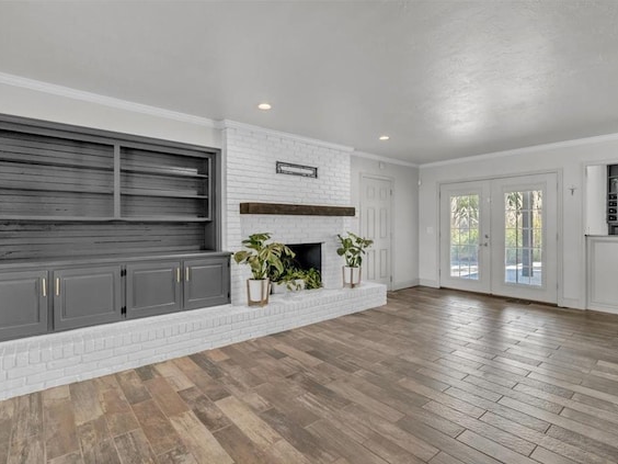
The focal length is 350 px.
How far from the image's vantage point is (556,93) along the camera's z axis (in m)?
3.47

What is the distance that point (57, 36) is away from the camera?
231 cm

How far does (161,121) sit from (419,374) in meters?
3.68

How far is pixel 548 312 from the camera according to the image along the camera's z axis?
207 inches

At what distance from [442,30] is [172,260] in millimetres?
3187

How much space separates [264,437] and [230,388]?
0.71 m

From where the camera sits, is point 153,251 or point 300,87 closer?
point 300,87

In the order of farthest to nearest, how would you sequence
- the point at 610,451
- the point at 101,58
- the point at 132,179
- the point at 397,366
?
1. the point at 132,179
2. the point at 397,366
3. the point at 101,58
4. the point at 610,451

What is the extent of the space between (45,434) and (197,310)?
187cm

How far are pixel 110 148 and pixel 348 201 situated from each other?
11.6 ft

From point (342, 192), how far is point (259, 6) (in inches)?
149

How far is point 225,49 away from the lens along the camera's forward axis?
100.0 inches

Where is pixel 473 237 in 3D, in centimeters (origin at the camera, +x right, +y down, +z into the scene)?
(305, 10, 662)

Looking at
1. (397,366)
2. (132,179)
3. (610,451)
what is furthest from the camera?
(132,179)

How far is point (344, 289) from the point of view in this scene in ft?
17.6

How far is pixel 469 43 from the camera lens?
2.50 meters

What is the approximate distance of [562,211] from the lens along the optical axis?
559 centimetres

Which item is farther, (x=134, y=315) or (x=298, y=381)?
(x=134, y=315)

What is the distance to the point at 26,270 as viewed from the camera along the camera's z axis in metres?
2.84

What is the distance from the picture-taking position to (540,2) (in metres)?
2.06

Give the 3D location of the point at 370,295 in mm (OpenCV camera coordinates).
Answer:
(946, 982, 5430)

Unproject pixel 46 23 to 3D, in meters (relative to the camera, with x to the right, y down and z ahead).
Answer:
(-1.69, -1.34, 2.16)

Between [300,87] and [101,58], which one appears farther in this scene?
[300,87]
